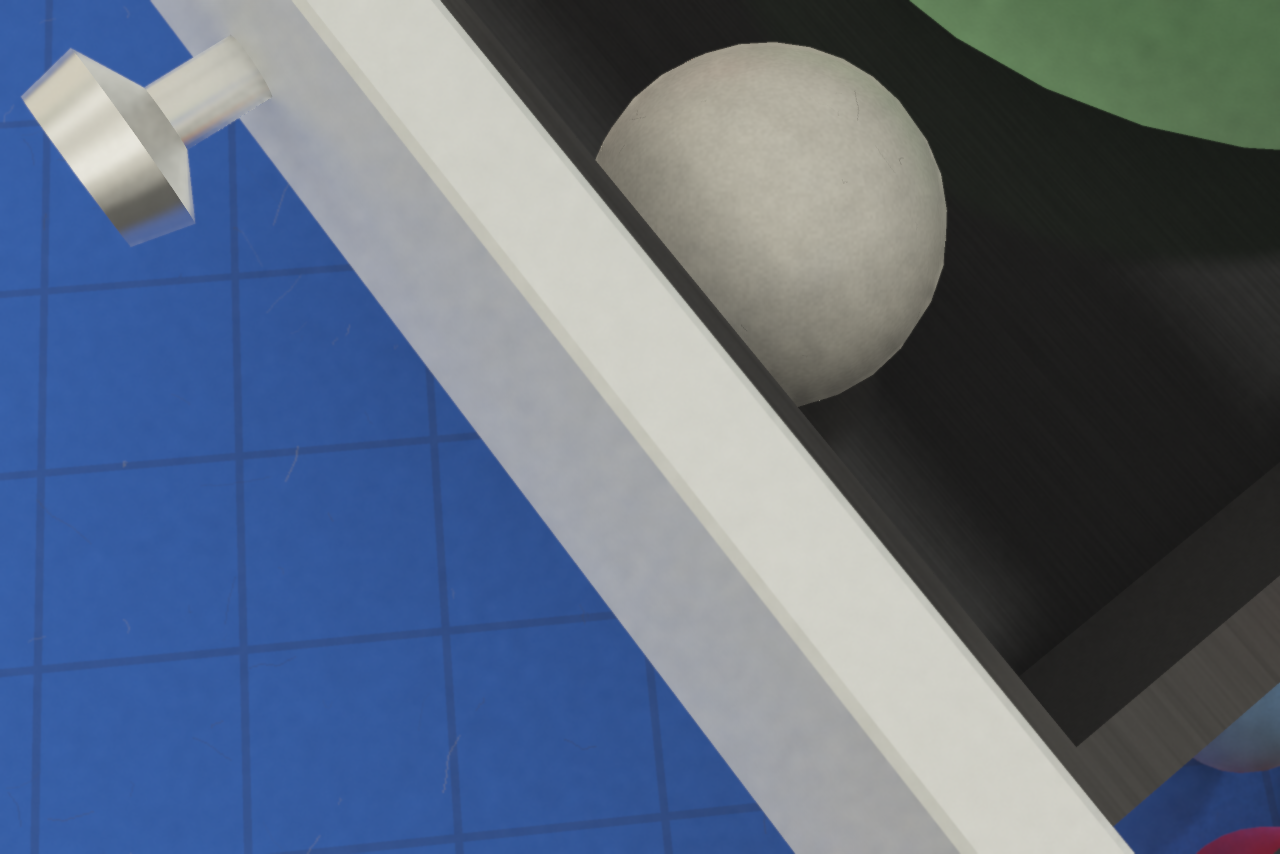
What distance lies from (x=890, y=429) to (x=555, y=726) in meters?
0.15

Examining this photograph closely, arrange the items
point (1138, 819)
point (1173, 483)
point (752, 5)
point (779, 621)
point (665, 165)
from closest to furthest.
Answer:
point (779, 621)
point (665, 165)
point (1173, 483)
point (752, 5)
point (1138, 819)

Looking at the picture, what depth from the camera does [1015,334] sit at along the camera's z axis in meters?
0.25

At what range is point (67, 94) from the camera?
0.18m

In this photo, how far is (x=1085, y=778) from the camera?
0.14 m

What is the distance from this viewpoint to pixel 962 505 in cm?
23.8

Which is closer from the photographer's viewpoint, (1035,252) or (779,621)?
(779,621)

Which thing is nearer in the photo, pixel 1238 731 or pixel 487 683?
pixel 1238 731

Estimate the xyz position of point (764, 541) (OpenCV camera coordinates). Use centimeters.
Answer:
(1.1, 1.0, 12.6)

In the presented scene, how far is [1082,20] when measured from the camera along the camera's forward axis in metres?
0.25

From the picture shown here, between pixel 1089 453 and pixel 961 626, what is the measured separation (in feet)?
0.35

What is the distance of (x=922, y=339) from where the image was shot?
24.6 centimetres

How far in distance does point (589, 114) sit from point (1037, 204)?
8.3cm

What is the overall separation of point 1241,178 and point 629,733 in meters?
0.19

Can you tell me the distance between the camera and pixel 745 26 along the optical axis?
0.860 ft

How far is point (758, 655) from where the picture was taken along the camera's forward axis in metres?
0.14

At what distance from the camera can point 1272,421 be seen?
244 millimetres

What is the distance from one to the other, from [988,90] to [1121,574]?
0.09 meters

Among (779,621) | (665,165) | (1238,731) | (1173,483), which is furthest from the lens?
(1238,731)

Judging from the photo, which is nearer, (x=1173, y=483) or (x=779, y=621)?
(x=779, y=621)

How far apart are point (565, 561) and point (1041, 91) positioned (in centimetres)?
17.3

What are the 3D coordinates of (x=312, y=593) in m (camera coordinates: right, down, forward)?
(-0.085, 0.043, 0.362)

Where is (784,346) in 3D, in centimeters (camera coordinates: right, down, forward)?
(2.1, -1.1, 19.9)
